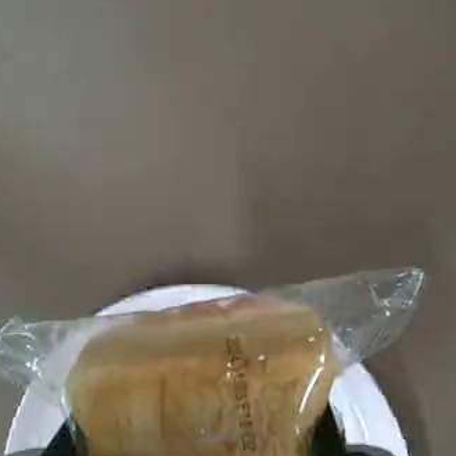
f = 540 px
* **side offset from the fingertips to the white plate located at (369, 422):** Right 0.06 m.
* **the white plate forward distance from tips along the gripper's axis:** 0.07 m.
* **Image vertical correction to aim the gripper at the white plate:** Down.
